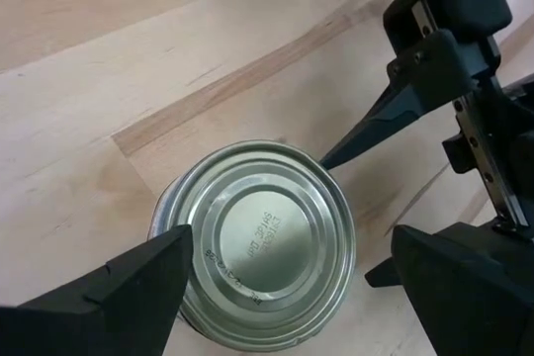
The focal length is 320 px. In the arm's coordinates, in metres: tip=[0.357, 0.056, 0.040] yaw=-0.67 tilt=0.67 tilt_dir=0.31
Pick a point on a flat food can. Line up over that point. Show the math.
Flat food can: at (262, 237)
Going straight down, the gripper lands at: (274, 237)
Offset right in the picture ≈ -0.005 m
Offset up in the picture ≈ 0.000 m
Picture right, in the arm's axes = (cos(yaw), sin(yaw)) = (cos(-0.67), sin(-0.67)) = (0.784, -0.621)
Picture up, in the arm's axes = (-sin(yaw), cos(yaw)) = (0.621, 0.784)
Move = offset right × picture right + offset up × picture up = -0.005 × (0.784, -0.621) + 0.000 × (0.621, 0.784) = (-0.004, 0.003) m
Target = tip + move = (0.357, 0.056) + (-0.004, 0.003) = (0.353, 0.059) m
Length of the move = √((-0.004)² + 0.003²) = 0.005 m
Lined up to begin with (within 0.02 m)? 0.005 < 0.02, so yes
